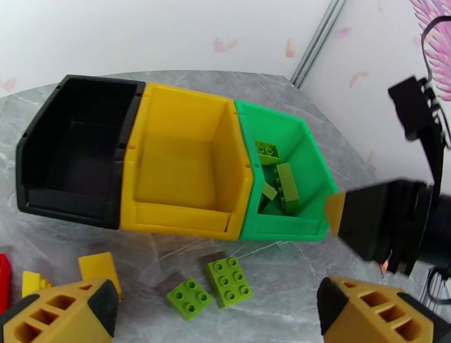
### Quick check: width of the yellow container near [188, 177]? (in centimetres)
12.1 cm.

### From this vantage point, how far off is the light green lego near [288, 193]? (in centimetres)
29.8 cm.

### Out of the green container near [264, 124] and the black bin, which is closer in?
The black bin.

